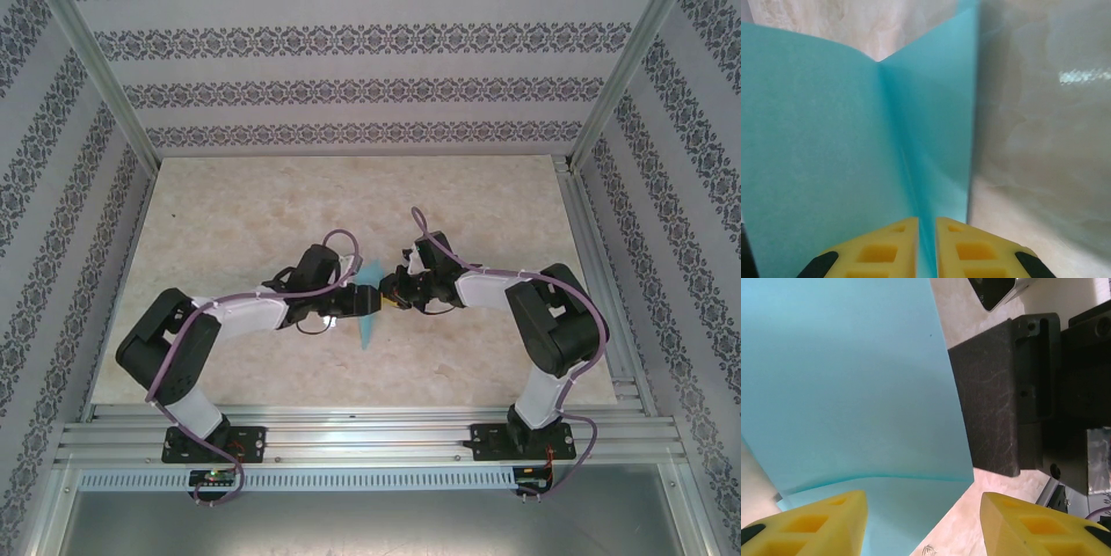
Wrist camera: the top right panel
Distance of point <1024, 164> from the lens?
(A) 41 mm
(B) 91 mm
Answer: B
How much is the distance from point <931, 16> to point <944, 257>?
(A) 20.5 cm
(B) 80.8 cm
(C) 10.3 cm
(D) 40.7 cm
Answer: C
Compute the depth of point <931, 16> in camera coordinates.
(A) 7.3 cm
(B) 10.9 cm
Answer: B
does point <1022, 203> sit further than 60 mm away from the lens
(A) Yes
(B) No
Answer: A
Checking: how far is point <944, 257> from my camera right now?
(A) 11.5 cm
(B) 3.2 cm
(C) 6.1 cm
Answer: C
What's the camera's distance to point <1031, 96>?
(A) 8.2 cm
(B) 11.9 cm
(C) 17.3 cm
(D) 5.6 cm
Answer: A
